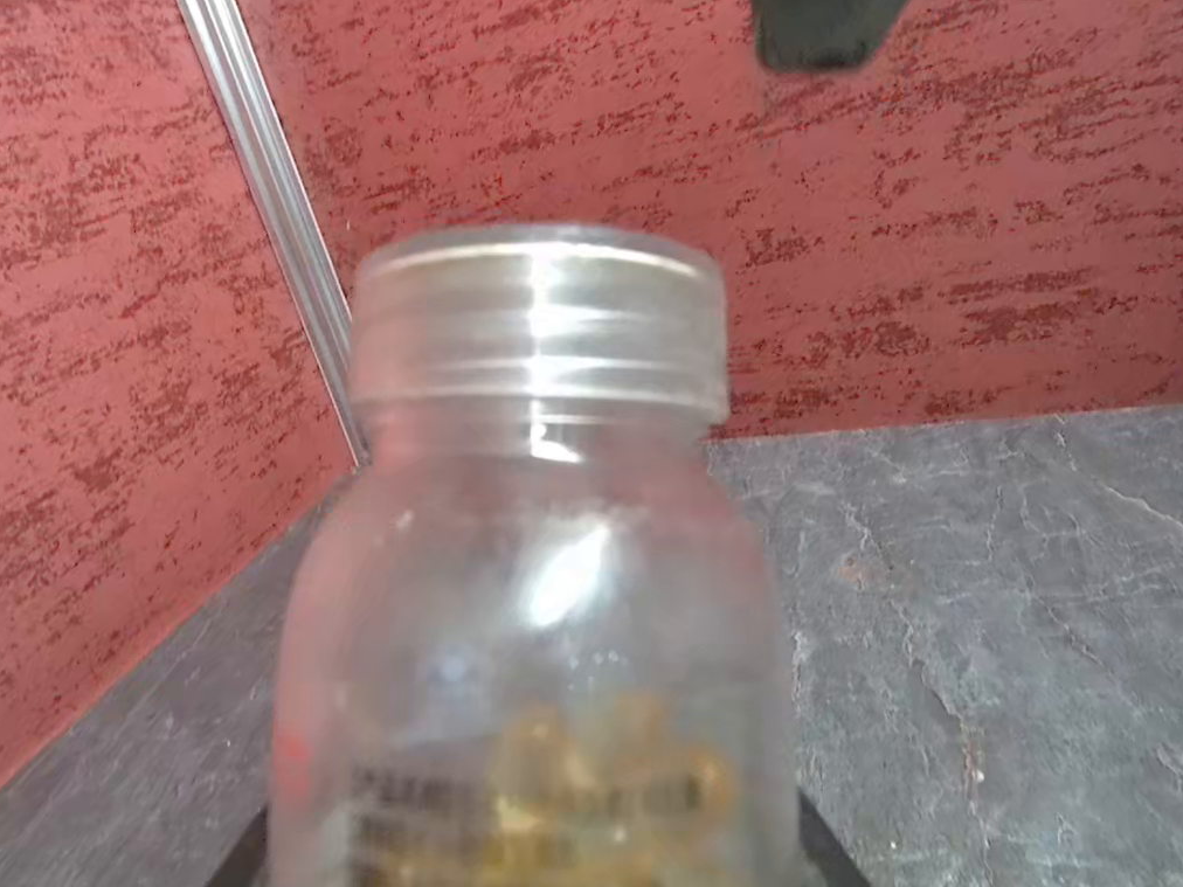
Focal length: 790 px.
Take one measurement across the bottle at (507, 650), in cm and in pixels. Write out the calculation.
Physical size ~ 4.5 cm
Edge pixels: (281, 650), (787, 650)
Size in pixels = 787 - 281 = 506 px
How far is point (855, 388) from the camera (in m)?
0.577
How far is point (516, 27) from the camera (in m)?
0.580
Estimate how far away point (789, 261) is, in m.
0.561
